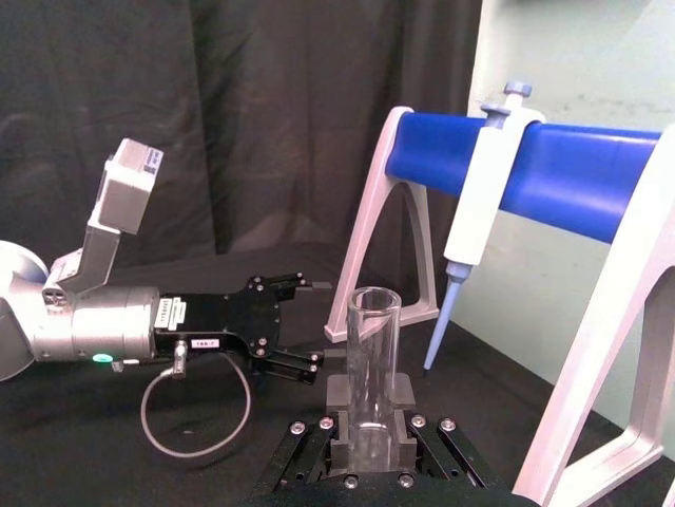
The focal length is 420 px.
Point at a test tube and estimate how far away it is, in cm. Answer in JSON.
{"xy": [375, 448], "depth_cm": 14.3}
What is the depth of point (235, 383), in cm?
43.0
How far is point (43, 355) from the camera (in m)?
0.292
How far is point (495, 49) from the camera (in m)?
0.764
